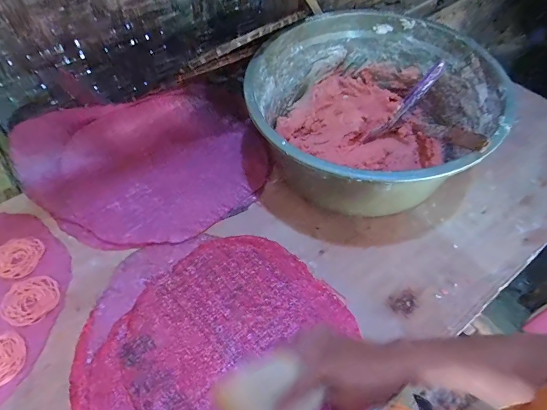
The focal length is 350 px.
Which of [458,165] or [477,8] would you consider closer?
[458,165]

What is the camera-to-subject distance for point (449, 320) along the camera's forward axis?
0.52 metres

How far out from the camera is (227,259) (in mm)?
567

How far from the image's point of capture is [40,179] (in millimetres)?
640

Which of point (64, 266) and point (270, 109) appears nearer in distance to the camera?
point (64, 266)

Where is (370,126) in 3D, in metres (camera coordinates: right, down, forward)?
(0.185, -0.150, 0.667)

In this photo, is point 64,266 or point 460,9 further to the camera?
point 460,9

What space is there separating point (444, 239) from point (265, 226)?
0.995 feet

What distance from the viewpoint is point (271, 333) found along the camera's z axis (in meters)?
0.50

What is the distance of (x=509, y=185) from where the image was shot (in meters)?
0.66

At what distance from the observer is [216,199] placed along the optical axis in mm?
638

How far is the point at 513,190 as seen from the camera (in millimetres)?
654

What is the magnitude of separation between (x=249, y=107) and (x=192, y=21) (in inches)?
17.87

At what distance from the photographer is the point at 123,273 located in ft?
1.78

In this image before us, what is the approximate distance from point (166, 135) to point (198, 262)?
0.29 metres

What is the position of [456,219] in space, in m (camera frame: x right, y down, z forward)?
(0.315, 0.026, 0.605)

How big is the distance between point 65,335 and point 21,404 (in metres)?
0.09

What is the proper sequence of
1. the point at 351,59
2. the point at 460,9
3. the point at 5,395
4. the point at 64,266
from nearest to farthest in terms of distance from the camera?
the point at 5,395 → the point at 64,266 → the point at 351,59 → the point at 460,9

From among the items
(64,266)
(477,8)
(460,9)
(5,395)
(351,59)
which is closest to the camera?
(5,395)

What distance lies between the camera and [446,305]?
1.747ft

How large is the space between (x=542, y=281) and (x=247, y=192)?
685 mm

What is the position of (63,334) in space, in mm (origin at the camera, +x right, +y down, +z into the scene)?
(-302, 186, 488)

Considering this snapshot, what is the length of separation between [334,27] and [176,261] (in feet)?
1.78
